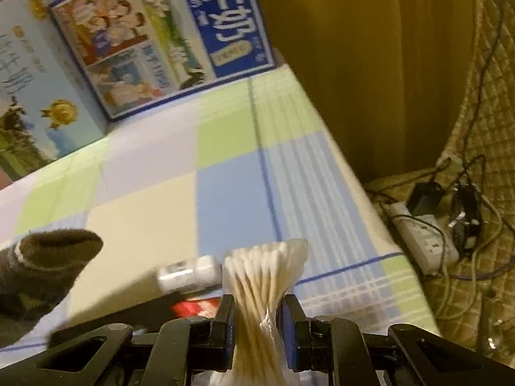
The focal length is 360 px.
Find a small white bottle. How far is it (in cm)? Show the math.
Location: (188, 275)
Opposite edges: (185, 260), (193, 292)
Size in the image = sqrt((193 - 185)^2 + (292 - 260)^2) = 33 px
Real size: about 2.7 cm
Depth = focal length * real size / size in the image = 360 * 2.7 / 33 = 29.5 cm
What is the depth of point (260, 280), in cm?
13.9
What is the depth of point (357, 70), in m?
0.64
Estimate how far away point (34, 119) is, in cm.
45.8
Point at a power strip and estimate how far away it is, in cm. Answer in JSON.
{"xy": [423, 241], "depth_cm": 58.0}
